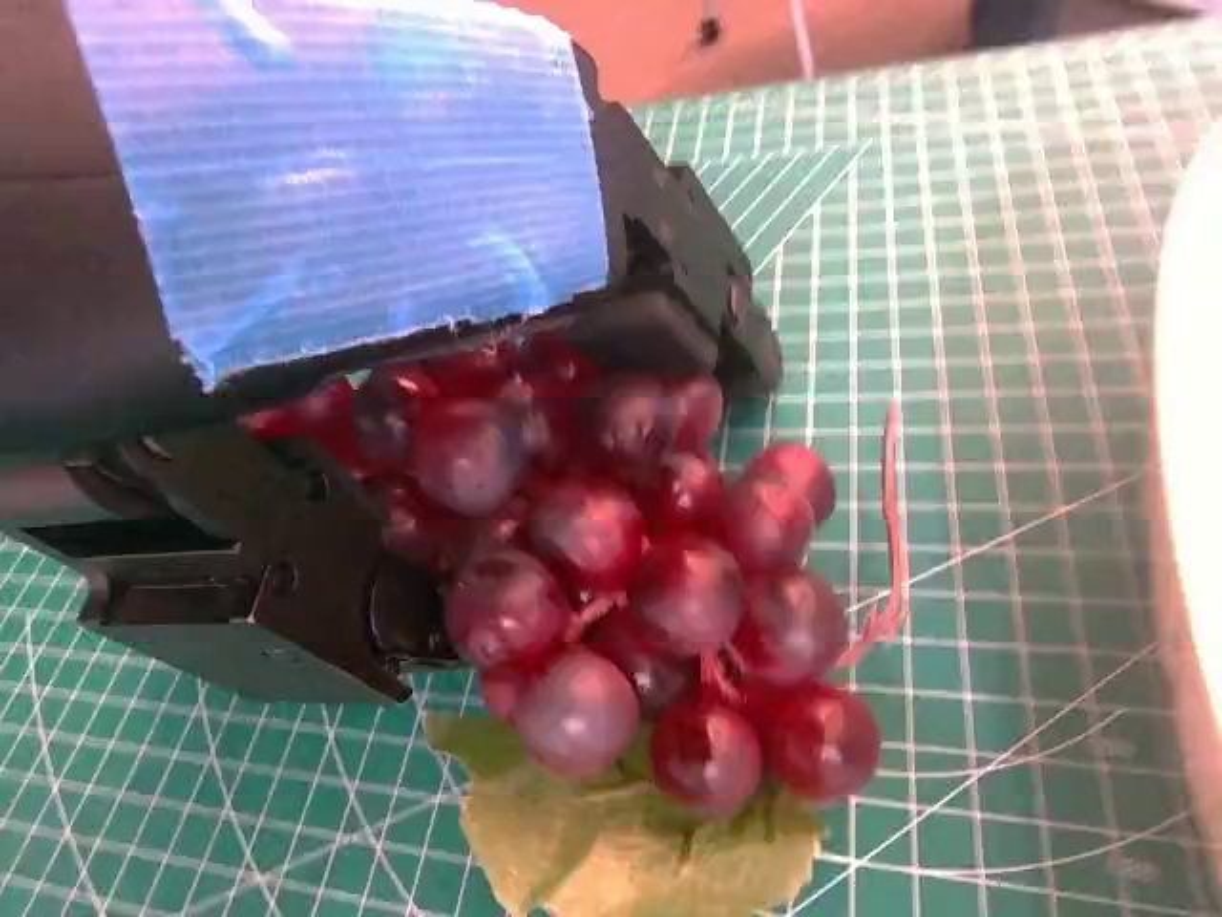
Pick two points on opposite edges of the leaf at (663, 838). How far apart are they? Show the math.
Actual size ≈ 6.0 cm
Edge pixels: (461, 809), (815, 860)
Size in the image = √((815 − 461)² + (860 − 809)²) = 358 px
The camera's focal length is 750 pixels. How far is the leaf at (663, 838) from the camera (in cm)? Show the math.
Depth = focal length × actual size / size in the image = 750 × 6.0 / 358 = 12.6 cm
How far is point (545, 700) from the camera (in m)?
0.105
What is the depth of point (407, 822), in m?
0.144
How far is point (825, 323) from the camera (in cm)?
19.0
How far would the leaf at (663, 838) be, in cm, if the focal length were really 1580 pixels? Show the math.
Depth = focal length × actual size / size in the image = 1580 × 6.0 / 358 = 26.5 cm
